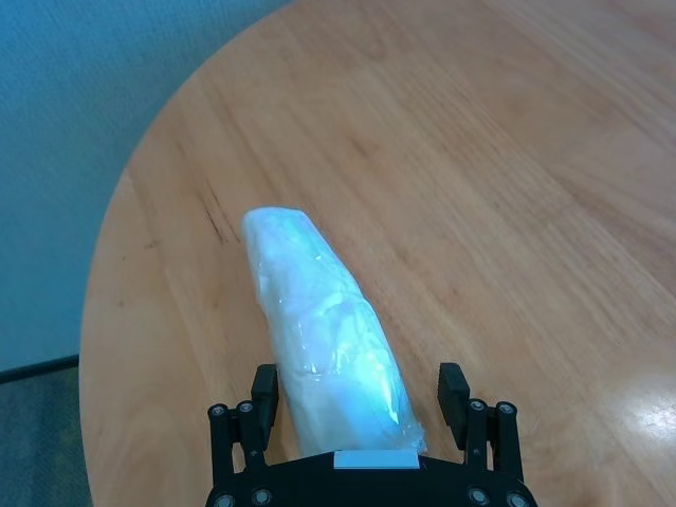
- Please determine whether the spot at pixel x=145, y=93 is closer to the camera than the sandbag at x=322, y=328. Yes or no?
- no
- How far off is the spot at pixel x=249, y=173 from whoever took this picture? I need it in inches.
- 10.1 inches
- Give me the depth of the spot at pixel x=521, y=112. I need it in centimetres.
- 27.8 centimetres
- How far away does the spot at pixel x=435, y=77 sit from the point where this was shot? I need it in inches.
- 11.7 inches
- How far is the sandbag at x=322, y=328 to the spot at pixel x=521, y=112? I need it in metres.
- 0.211 metres
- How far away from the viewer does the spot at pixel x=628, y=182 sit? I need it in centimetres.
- 24.8 centimetres
